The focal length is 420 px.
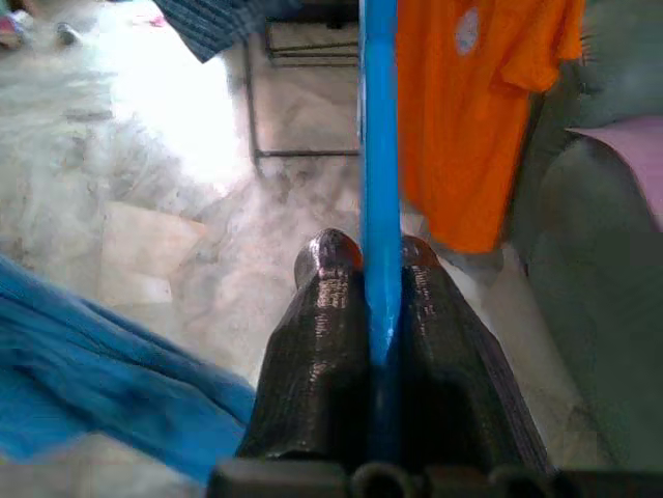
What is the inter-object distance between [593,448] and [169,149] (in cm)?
133.9

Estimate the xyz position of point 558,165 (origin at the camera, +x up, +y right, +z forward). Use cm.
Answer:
(13.6, 40.3, 74.3)

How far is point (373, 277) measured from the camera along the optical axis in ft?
0.238

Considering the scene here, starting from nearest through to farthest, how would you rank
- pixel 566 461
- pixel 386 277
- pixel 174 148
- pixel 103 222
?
pixel 386 277, pixel 566 461, pixel 103 222, pixel 174 148

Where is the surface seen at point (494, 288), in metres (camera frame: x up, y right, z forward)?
(-0.108, 0.383, 0.983)

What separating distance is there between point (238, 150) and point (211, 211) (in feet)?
0.941

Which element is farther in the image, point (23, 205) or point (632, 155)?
point (23, 205)

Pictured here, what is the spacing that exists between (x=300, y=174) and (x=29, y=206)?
756 mm

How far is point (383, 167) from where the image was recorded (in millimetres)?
80

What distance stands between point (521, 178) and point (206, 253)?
765mm

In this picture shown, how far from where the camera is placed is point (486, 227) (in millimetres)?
861

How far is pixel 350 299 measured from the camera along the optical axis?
0.069 meters

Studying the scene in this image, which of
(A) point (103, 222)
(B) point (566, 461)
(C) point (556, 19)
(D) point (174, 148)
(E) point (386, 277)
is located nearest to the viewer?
(E) point (386, 277)

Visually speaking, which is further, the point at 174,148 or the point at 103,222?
the point at 174,148

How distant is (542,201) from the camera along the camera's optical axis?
2.687ft

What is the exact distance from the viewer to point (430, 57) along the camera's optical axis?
0.818 m

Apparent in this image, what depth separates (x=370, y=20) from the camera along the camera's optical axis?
92 millimetres

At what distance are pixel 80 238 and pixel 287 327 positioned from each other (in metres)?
1.201

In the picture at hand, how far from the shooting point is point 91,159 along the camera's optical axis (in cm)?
131.8

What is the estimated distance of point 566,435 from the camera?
2.572 ft

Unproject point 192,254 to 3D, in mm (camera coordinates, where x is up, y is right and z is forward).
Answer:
(-30, -343, 1047)

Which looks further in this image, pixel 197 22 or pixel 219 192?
pixel 219 192

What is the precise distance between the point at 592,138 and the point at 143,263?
3.162ft
